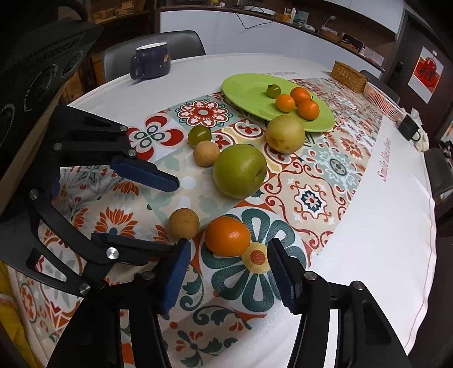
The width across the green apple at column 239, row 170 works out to 5 cm.
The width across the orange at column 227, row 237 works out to 3 cm.
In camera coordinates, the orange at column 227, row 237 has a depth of 12 cm.
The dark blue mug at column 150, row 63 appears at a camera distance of 28 cm.
